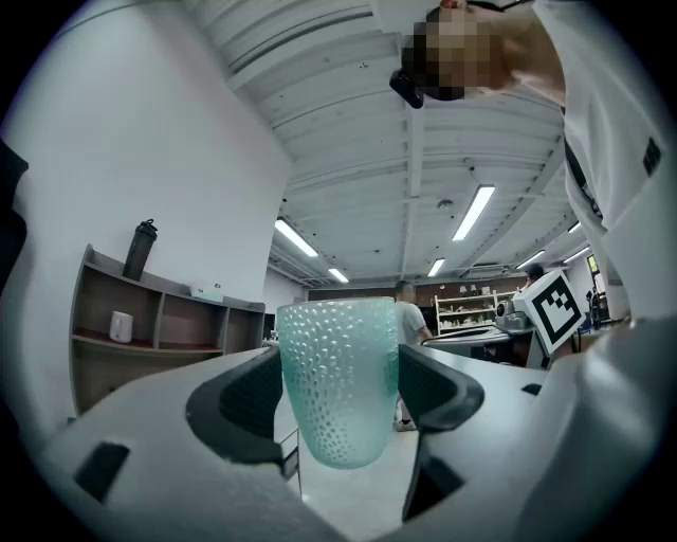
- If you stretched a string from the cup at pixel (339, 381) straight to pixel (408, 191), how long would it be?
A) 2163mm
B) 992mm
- A)
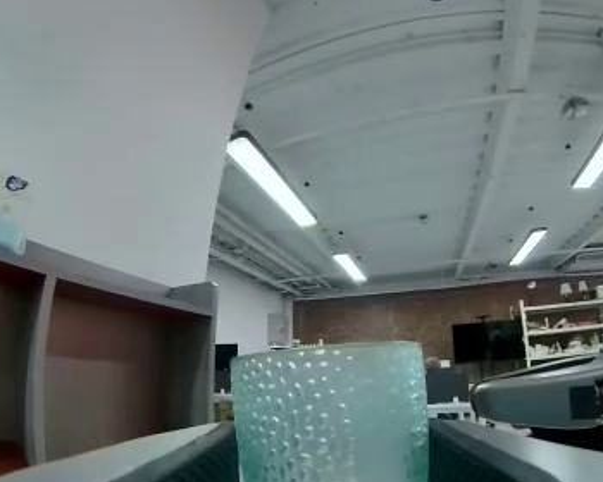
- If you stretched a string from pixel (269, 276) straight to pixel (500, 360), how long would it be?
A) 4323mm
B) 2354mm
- A)
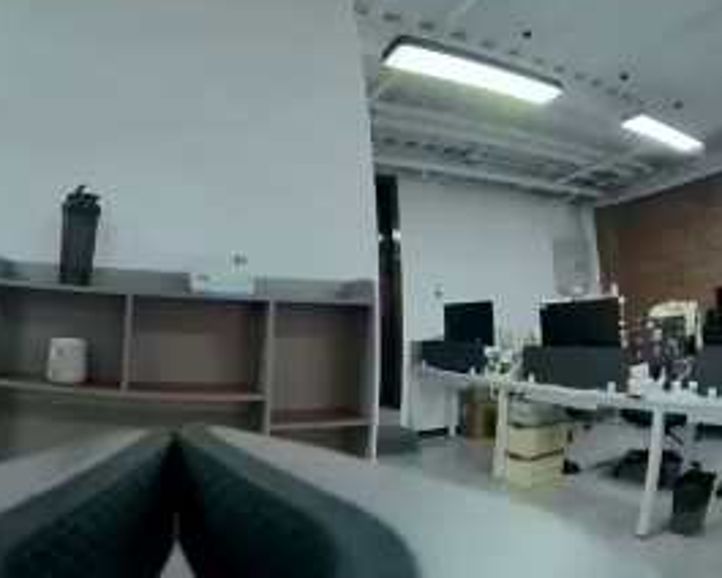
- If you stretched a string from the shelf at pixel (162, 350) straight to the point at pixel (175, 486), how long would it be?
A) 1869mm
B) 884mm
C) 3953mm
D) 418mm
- B)
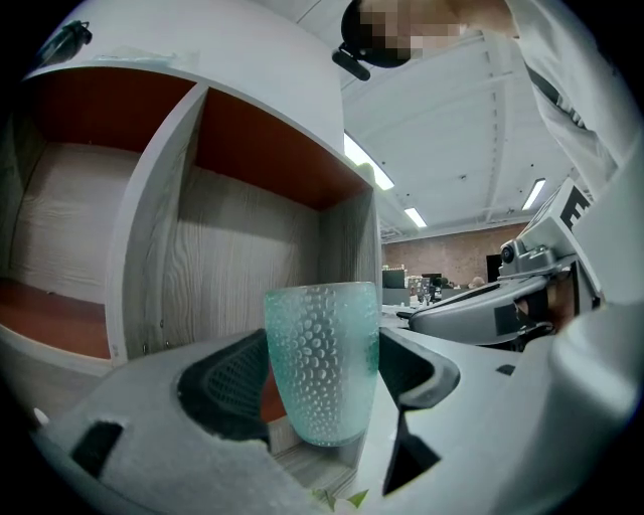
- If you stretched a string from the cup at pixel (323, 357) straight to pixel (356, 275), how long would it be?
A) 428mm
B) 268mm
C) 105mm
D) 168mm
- D)
